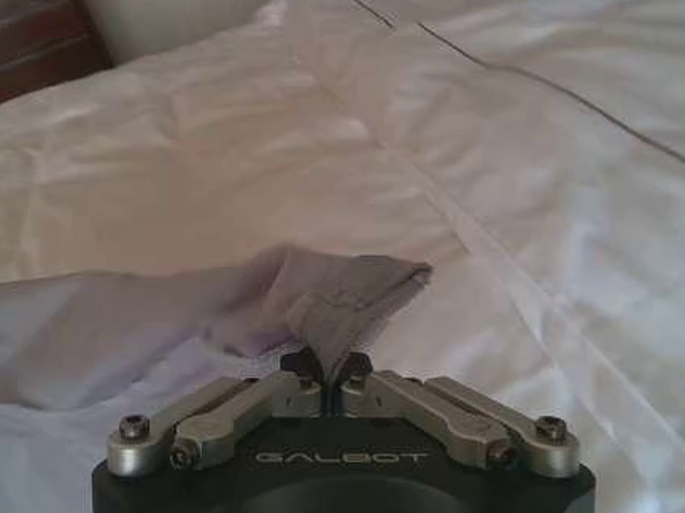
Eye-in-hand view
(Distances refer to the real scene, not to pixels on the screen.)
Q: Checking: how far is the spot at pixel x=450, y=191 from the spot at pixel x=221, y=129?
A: 51 centimeters
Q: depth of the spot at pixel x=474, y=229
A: 61 centimeters
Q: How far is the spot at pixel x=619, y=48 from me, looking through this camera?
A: 74 centimeters
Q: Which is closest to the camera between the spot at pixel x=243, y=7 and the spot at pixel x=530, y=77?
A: The spot at pixel x=530, y=77
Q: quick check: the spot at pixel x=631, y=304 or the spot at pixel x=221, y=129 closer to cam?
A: The spot at pixel x=631, y=304
